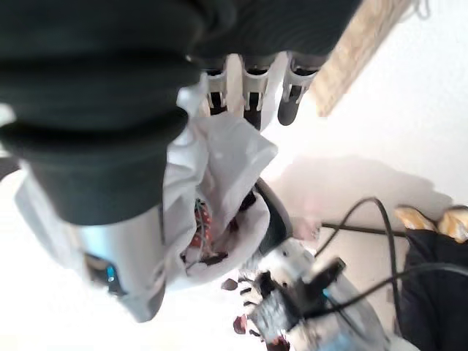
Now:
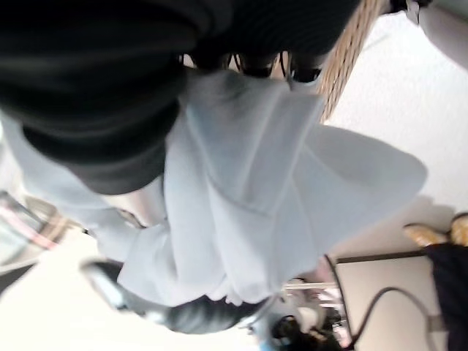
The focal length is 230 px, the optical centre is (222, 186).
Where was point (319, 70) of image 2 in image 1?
on the gripper
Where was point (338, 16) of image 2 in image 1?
on the gripper
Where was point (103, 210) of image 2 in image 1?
hidden
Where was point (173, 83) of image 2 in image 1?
on the gripper
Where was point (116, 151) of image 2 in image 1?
on the gripper
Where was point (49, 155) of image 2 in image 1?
on the gripper
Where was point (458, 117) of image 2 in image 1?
out of view
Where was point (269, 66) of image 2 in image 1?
on the gripper
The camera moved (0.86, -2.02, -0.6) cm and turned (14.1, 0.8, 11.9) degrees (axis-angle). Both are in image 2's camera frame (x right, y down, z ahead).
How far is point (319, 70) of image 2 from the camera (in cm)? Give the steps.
Match in image 1: it moves with the camera, so can't triangulate
Depth: about 10.2 cm
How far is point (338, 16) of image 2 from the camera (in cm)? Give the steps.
Match in image 1: it moves with the camera, so can't triangulate
Depth: about 6.5 cm
